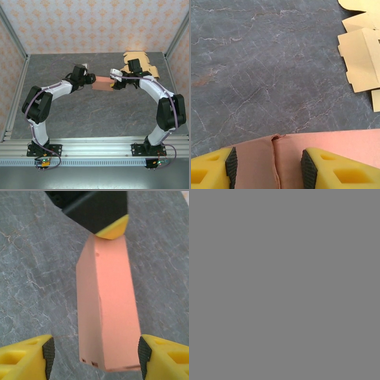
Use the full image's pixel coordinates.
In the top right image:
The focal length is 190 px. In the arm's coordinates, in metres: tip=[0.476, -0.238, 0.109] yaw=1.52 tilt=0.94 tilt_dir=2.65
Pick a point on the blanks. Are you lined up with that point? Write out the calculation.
Blanks: at (375, 57)
Going straight down, the gripper lands at: (269, 156)
Offset right in the picture ≈ 0.228 m
Offset up in the picture ≈ 0.148 m
Picture right, in the arm's axes = (cos(yaw), sin(yaw)) = (cos(1.52), sin(1.52)) = (0.051, 0.999)
Picture up, in the arm's axes = (-sin(yaw), cos(yaw)) = (-0.999, 0.051)
Move = offset right * picture right + offset up * picture up = 0.228 * (0.051, 0.999) + 0.148 * (-0.999, 0.051) = (-0.136, 0.235) m
New position = tip + move = (0.476, -0.238) + (-0.136, 0.235) = (0.340, -0.003) m
Length of the move = sqrt((-0.136)^2 + 0.235^2) = 0.272 m
Lined up (within 0.02 m)? 0.272 >= 0.02, so no
